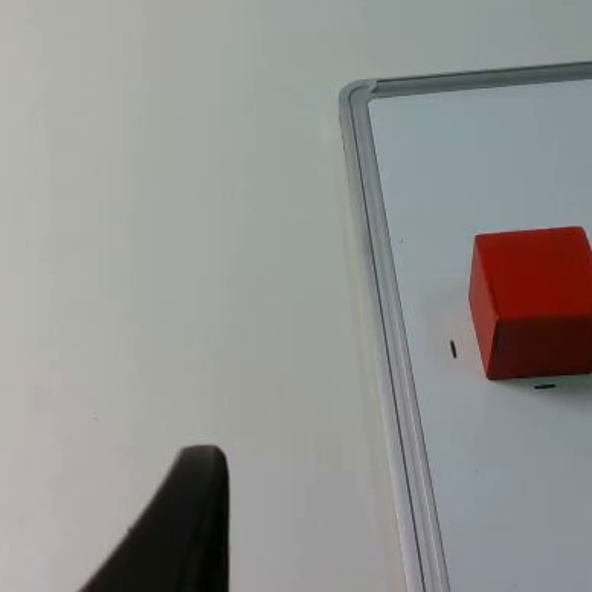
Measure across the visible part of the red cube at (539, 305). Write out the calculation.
Physical size ≈ 6.8 cm
Opposite edges: (534, 229), (545, 375)
Size in pixels = √((545 - 534)² + (375 - 229)²) = 146 px
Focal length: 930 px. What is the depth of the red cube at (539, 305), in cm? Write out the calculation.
Distance from the camera = focal length · physical size / size in pixels = 930 · 6.8 / 146 = 43.3 cm
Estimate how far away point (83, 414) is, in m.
0.452
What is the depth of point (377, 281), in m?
0.492
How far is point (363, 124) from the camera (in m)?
0.574
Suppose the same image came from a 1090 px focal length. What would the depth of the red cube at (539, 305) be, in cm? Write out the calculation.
Distance from the camera = focal length · physical size / size in pixels = 1090 · 6.8 / 146 = 50.8 cm
